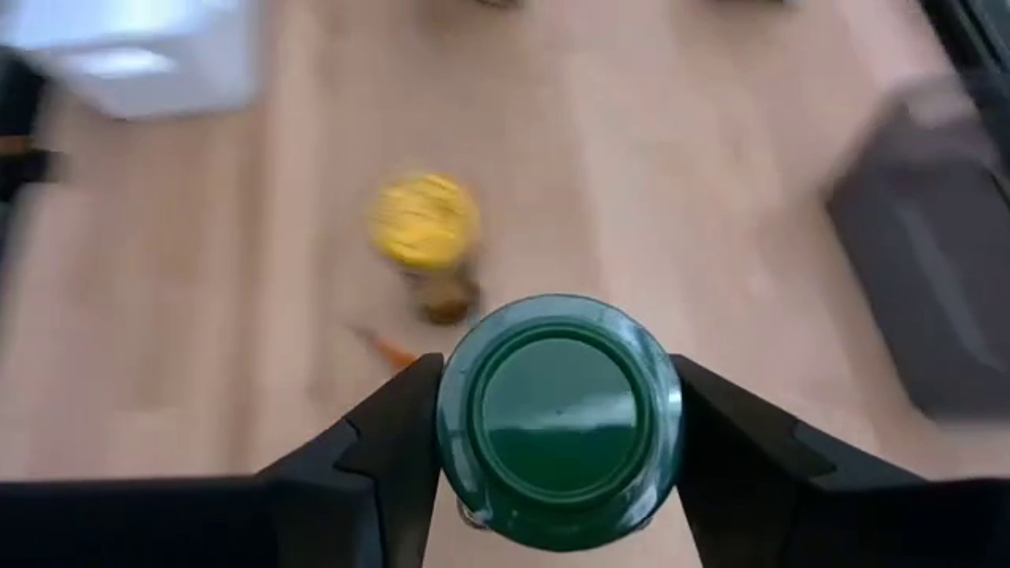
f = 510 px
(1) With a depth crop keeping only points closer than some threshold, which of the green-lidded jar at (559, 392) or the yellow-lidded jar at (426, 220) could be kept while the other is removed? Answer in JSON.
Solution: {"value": "the green-lidded jar"}
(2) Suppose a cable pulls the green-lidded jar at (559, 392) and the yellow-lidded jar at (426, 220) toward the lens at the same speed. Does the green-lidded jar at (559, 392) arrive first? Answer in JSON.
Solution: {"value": "yes"}
